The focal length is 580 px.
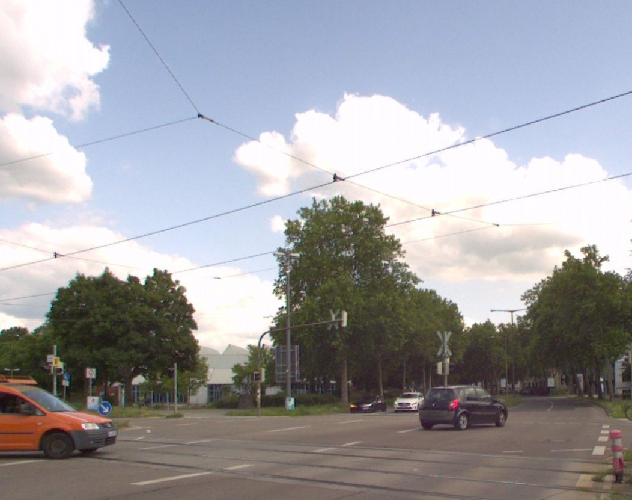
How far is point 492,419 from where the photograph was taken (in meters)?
20.4

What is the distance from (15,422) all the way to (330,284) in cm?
3317

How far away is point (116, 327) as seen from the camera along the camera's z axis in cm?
5355

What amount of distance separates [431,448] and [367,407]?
28.2 m

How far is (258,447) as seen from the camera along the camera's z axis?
15.8 m

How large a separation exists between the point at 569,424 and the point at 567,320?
24.6 m

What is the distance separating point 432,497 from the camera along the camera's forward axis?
294 inches

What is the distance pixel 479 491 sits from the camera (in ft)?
25.1

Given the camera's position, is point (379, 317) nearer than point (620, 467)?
No

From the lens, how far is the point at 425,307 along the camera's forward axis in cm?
7306

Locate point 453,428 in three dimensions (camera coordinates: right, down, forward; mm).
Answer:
(4761, 5958, 19061)

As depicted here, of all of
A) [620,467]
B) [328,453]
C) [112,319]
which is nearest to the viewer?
[620,467]

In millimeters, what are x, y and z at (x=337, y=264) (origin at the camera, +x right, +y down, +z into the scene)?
(2136, 1217, 50303)

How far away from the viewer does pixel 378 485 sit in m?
8.74

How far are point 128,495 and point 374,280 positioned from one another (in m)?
45.5

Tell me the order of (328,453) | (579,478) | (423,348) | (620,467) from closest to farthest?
(579,478) → (620,467) → (328,453) → (423,348)

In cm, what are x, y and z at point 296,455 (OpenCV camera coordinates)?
(-45, 474, 1361)

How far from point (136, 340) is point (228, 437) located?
35.6m

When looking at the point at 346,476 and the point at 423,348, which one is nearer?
the point at 346,476

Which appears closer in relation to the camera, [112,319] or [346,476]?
[346,476]

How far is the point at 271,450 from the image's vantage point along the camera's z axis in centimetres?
1481

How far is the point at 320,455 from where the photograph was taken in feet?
43.5

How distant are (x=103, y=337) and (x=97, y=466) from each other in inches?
1767
